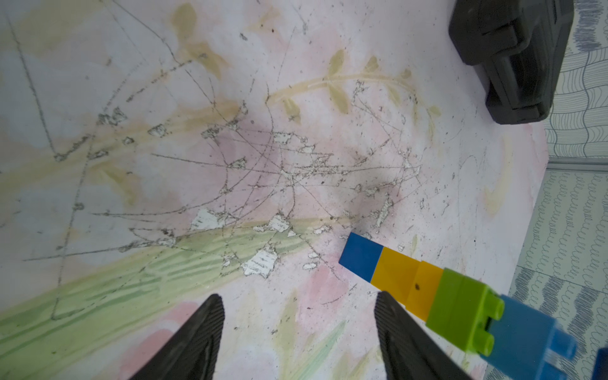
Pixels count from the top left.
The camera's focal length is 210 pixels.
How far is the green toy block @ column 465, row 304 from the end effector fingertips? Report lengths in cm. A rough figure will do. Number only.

8

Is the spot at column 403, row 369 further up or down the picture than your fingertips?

down

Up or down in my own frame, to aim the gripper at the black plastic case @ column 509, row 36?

up

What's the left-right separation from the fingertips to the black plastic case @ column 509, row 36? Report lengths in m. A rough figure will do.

0.24 right

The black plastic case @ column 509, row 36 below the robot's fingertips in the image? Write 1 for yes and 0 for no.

0

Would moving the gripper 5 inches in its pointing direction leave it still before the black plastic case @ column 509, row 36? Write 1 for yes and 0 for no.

1

